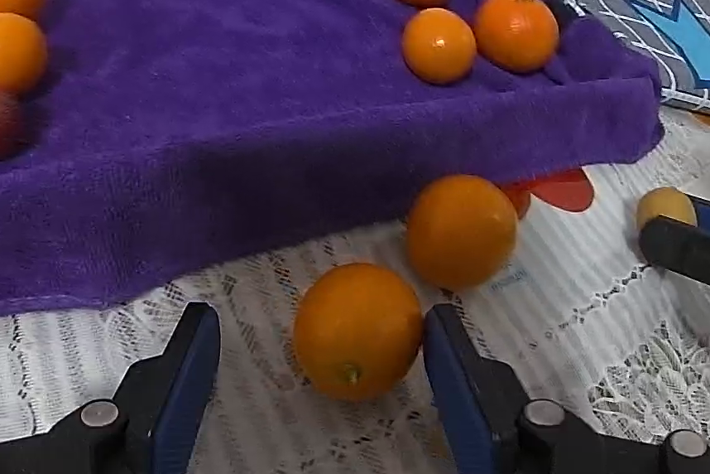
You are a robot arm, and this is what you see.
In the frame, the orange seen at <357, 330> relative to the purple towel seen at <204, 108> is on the right.
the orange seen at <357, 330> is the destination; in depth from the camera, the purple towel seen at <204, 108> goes closer
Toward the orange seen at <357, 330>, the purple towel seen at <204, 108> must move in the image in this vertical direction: down.
